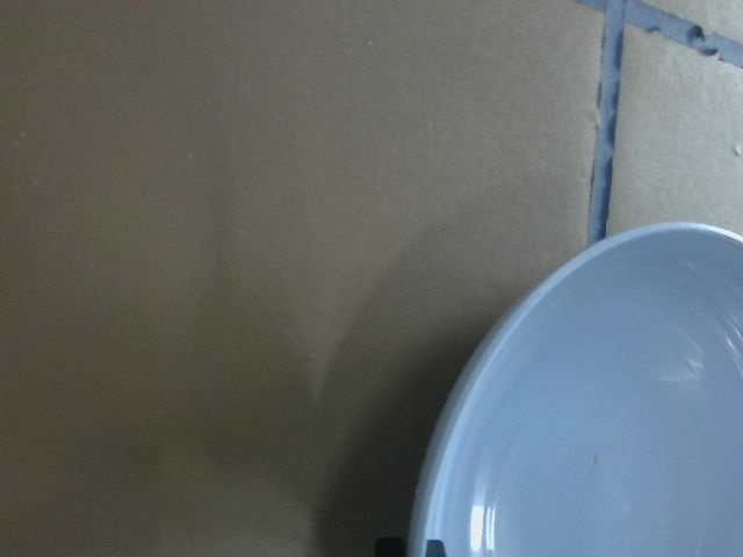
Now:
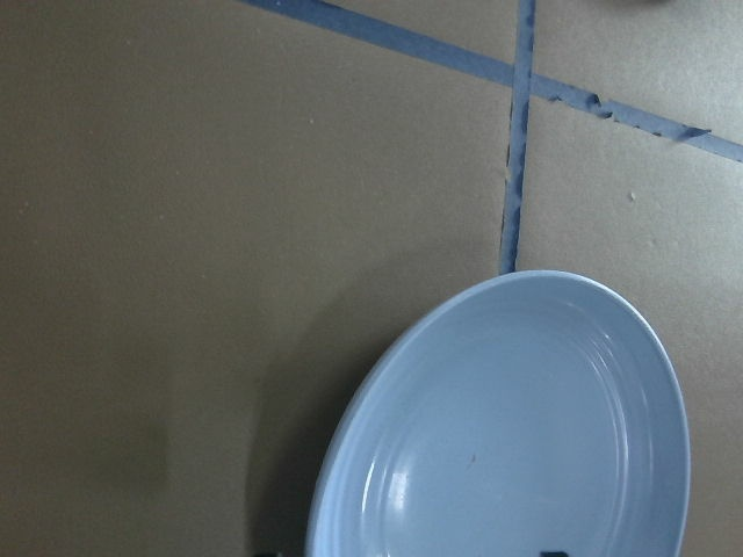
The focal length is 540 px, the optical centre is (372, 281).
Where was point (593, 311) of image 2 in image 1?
[703, 282]
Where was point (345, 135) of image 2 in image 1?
[410, 62]
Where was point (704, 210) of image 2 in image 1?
out of view
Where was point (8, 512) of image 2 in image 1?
[4, 518]
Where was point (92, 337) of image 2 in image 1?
[105, 303]
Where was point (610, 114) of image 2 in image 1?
[714, 51]
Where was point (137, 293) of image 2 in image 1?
[160, 249]
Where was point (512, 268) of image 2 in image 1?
[603, 231]
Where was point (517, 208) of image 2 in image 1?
[609, 159]
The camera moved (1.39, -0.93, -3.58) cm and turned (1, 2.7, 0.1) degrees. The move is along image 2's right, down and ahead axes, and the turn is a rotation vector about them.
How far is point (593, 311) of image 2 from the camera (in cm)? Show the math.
Match in image 1: (703, 282)
Lens distortion: small
Corrected for the turn = (703, 282) rotated by (-1, -2.7, -0.1) degrees = (669, 291)
Disparity in x = 669 - 593 = 76 px
Pixels from centre = 669 - 372 = 297 px
Depth = (focal length * move right - pixels from centre * move ahead) / disparity = (540 * 1.39 - 297 * (-3.58)) / 76 = (750.6 - (-1063.26)) / 76 = 1813.86 / 76 = 23.9 cm
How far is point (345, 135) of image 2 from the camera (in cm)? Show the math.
Match in image 1: (410, 62)
Lens distortion: small
Corrected for the turn = (410, 62) rotated by (-1, -2.7, -0.1) degrees = (384, 73)
Disparity in y = 73 - 135 = -62 px
Pixels from centre = 73 - 281 = -208 px
Depth = (focal length * move down - pixels from centre * move ahead) / disparity = (540 * (-0.93) - (-208) * (-3.58)) / (-62) = (-502.2 - 744.64) / (-62) = -1246.84 / (-62) = 20.1 cm
